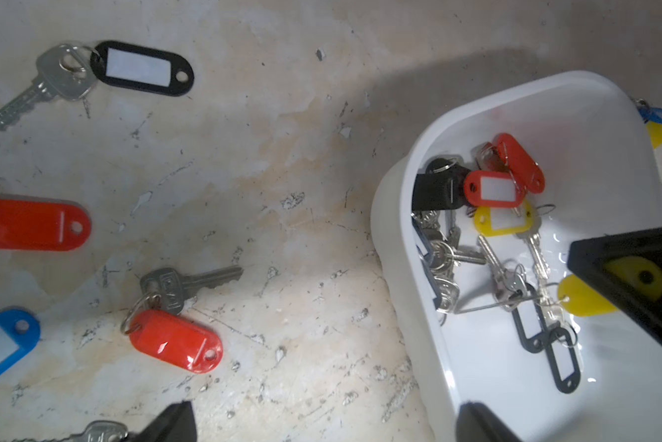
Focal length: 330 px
### From the wrist cam's point of view, where is the black tag seen at (150, 70) relative to the gripper's aim, horizontally and vertically, in cm? Roughly is fine. Don't use digits.
Ten centimetres to the left, then eight centimetres up

### For the next grasp on the silver key seen at (64, 78), shift left or shift right?
Left

### Along the approach direction, how far is the silver key seen at (64, 78) past the fingertips, in cm? Roughly is fine. Don't use digits.
Twelve centimetres

